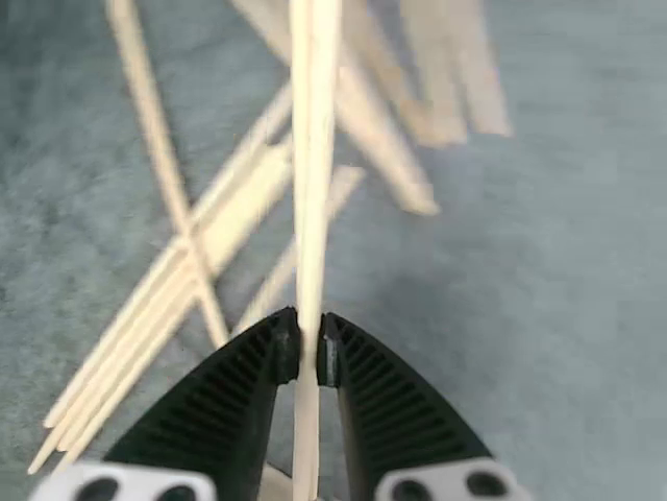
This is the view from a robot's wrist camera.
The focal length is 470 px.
**Say which is nearer to the lens: the surface at column 516, row 287 or the surface at column 187, row 221.
(A) the surface at column 187, row 221 (B) the surface at column 516, row 287**
A

**Say which is nearer to the lens: the surface at column 591, row 301 or the surface at column 98, row 289.
(A) the surface at column 98, row 289 (B) the surface at column 591, row 301**
A

**Say which is nearer to the lens: the surface at column 149, row 288 or the surface at column 94, row 99.
(A) the surface at column 149, row 288 (B) the surface at column 94, row 99**
B

**what depth is the surface at column 592, row 108 at
(A) 24 centimeters (B) 12 centimeters**
A

**What distance is there between the surface at column 149, row 288 and the surface at column 94, row 99?
(A) 4 centimeters (B) 8 centimeters**
B

